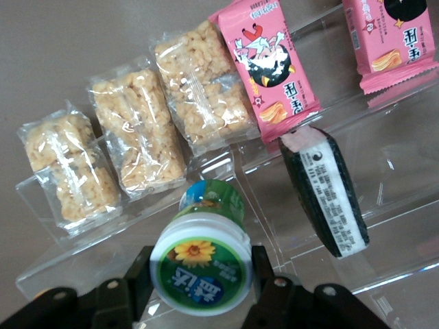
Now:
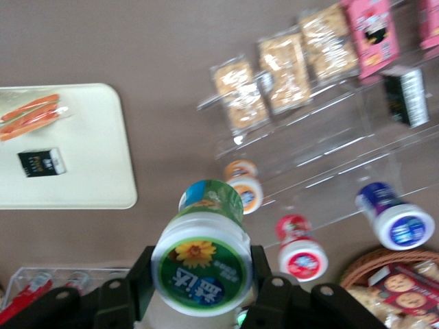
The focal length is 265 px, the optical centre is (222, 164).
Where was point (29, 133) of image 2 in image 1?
out of view
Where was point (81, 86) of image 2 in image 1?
out of view
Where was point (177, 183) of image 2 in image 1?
[18, 293]
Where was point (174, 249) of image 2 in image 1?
moved
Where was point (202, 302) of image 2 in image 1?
moved
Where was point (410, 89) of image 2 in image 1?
[320, 181]
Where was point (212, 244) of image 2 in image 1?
moved
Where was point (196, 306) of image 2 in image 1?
moved
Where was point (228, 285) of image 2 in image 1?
moved
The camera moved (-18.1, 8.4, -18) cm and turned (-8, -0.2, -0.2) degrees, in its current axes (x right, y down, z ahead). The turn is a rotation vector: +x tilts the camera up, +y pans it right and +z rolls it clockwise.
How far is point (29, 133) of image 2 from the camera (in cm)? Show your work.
Same point in image 1: out of view, so can't triangulate
Depth by eye ≈ 53.5 cm
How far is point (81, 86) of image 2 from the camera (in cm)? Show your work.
Same point in image 1: out of view, so can't triangulate
Depth by eye ≈ 49.3 cm
